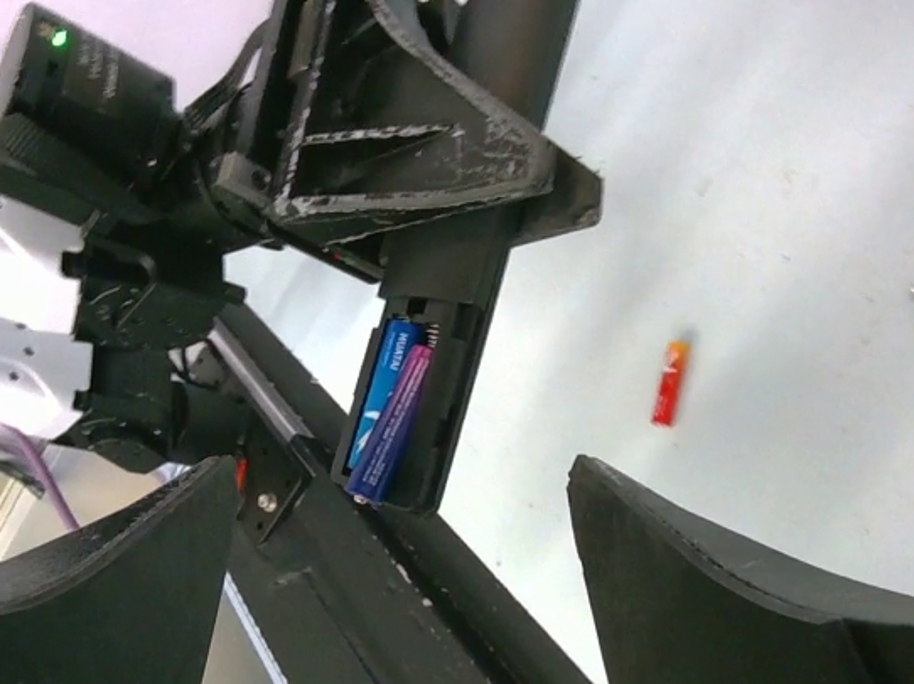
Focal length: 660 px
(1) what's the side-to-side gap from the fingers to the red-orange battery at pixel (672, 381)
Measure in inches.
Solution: 5.2 inches to the right.
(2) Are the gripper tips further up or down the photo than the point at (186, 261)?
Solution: Down.
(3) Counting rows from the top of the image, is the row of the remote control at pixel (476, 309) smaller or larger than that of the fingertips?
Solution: Smaller.
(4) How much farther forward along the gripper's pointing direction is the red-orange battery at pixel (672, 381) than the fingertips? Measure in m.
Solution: Approx. 0.128 meters.
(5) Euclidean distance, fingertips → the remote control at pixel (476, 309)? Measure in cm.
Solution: Approx. 4.7 centimeters.
